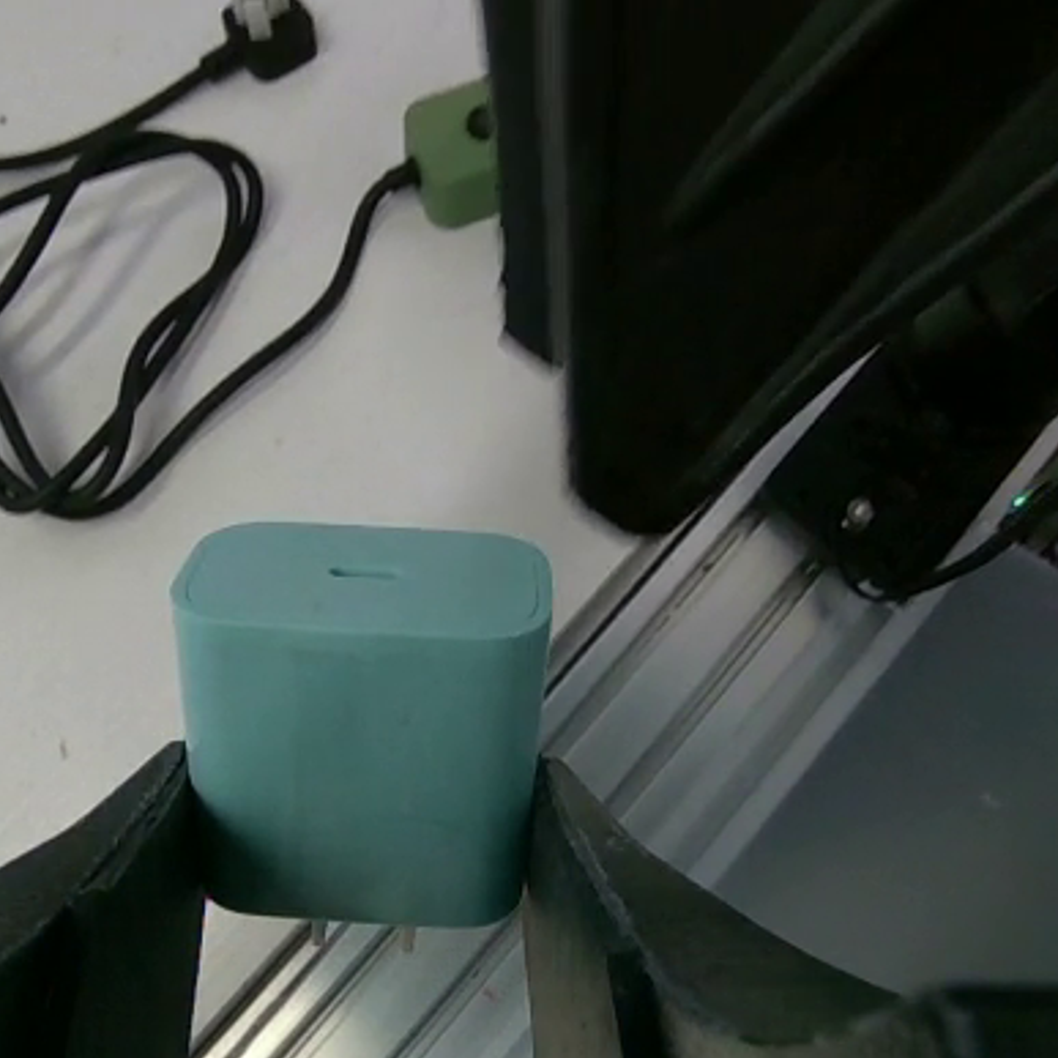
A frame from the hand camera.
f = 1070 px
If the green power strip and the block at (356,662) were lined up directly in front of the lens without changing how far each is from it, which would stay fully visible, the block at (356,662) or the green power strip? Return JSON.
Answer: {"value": "the block"}
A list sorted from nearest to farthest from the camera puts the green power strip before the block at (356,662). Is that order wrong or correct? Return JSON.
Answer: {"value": "wrong"}
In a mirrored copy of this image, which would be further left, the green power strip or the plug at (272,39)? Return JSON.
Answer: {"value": "the green power strip"}
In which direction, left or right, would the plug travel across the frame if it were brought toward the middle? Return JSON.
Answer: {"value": "right"}
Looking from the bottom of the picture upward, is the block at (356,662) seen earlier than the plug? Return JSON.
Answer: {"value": "yes"}
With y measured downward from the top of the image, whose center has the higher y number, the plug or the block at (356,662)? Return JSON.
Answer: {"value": "the block"}
